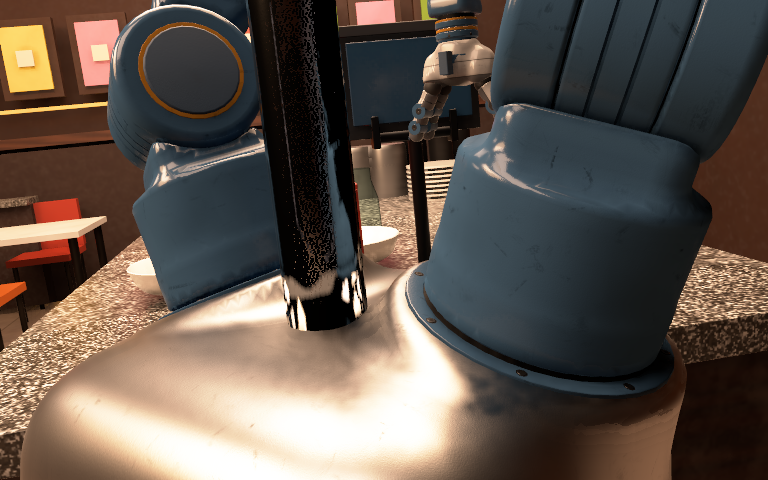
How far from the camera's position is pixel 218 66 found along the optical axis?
47.9 cm

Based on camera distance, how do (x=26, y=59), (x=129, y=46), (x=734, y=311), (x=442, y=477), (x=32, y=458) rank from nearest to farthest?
(x=442, y=477) → (x=32, y=458) → (x=129, y=46) → (x=734, y=311) → (x=26, y=59)

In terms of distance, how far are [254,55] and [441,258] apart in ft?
0.522

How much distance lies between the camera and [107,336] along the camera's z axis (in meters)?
1.152

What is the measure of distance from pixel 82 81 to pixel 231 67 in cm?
521.8

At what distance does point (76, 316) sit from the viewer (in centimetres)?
130.7

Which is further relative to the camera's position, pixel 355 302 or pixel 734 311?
pixel 734 311

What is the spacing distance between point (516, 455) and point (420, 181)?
973 millimetres

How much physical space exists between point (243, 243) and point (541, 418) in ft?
0.813

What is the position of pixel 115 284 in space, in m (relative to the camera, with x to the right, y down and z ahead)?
(-0.655, 0.109, 1.566)

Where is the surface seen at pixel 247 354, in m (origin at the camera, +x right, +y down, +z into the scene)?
(-0.077, 0.064, 0.361)

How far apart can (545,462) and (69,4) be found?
19.107 feet

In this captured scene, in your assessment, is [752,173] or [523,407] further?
[752,173]

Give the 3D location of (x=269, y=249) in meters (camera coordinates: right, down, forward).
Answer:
(-0.082, 0.007, 0.458)

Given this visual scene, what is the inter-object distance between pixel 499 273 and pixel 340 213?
0.110m

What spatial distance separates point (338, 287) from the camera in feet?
1.255

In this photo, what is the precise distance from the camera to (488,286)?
1.040 feet

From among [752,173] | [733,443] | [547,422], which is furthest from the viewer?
[752,173]

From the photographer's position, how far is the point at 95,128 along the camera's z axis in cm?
530.4

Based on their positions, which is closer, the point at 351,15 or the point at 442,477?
the point at 442,477

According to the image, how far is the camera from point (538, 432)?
286 mm

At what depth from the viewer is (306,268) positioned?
378 mm

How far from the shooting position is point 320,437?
276 mm
